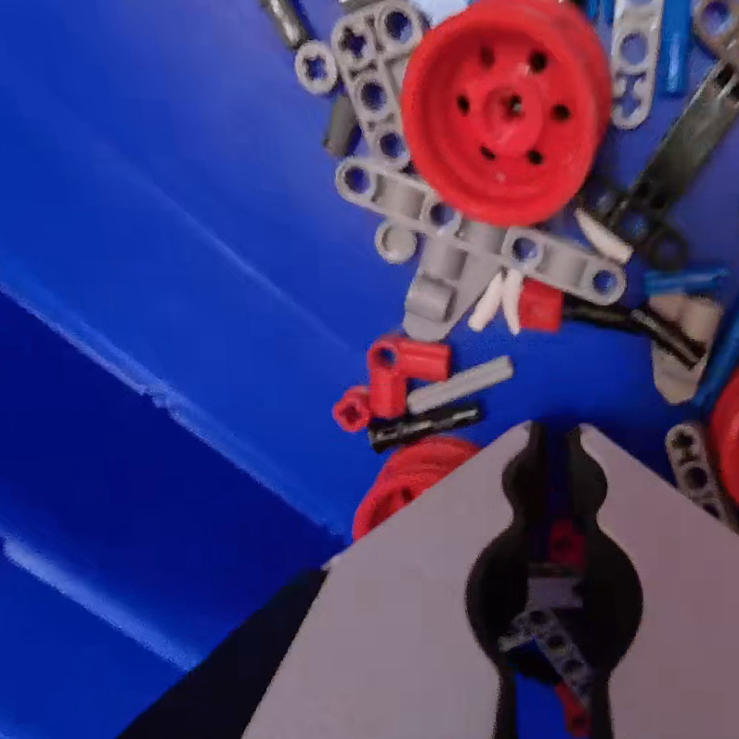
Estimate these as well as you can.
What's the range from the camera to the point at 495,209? 0.131 m
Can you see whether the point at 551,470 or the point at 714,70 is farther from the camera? The point at 551,470
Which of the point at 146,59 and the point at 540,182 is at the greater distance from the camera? The point at 146,59
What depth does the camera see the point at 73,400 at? 0.170 m
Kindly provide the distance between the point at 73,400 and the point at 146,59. 0.065 m
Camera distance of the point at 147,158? 0.166 m
